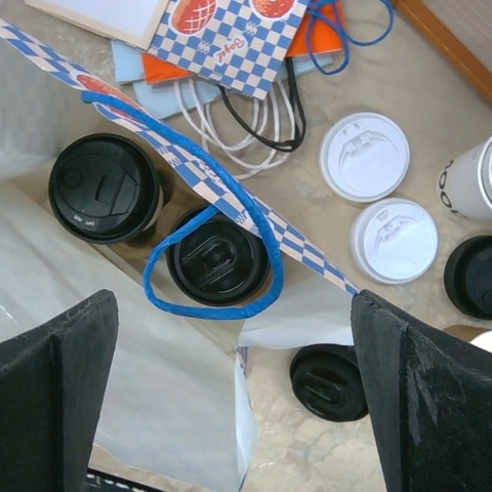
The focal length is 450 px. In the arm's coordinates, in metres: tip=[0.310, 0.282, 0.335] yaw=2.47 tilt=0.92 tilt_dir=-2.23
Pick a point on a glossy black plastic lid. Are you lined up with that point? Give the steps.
Glossy black plastic lid: at (216, 260)
Going straight down, the gripper lands at: (239, 276)
Gap right in the picture: about -0.018 m
Gap up in the picture: about 0.013 m
Picture right, in the arm's axes = (cos(yaw), sin(yaw)) = (cos(2.47), sin(2.47)) = (-0.783, 0.622)
Picture up, in the arm's axes = (-sin(yaw), cos(yaw)) = (-0.622, -0.783)
Move = gap right * picture right + gap up * picture up = -0.018 * (-0.783, 0.622) + 0.013 * (-0.622, -0.783) = (0.006, -0.021) m
Target = tip + move = (0.310, 0.282) + (0.006, -0.021) = (0.316, 0.261) m
Distance to move = sqrt(0.006^2 + (-0.021)^2) = 0.022 m
Lined up (within 0.02 m)? 0.022 >= 0.02, so no
